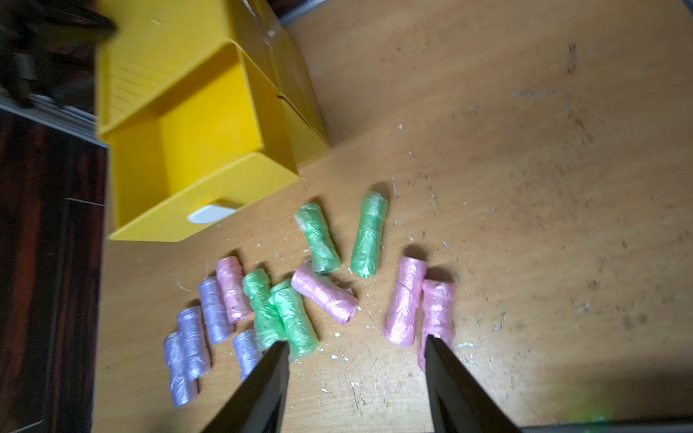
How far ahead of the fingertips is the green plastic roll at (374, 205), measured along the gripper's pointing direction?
25.4 cm
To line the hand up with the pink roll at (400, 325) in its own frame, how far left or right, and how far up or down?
6.1 cm to the right, then 16.6 cm down
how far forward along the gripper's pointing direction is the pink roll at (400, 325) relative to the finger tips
15.4 cm
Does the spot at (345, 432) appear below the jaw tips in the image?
yes
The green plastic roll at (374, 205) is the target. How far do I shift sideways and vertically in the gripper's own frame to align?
3.0 cm to the right, then 5.6 cm down
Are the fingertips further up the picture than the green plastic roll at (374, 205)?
no
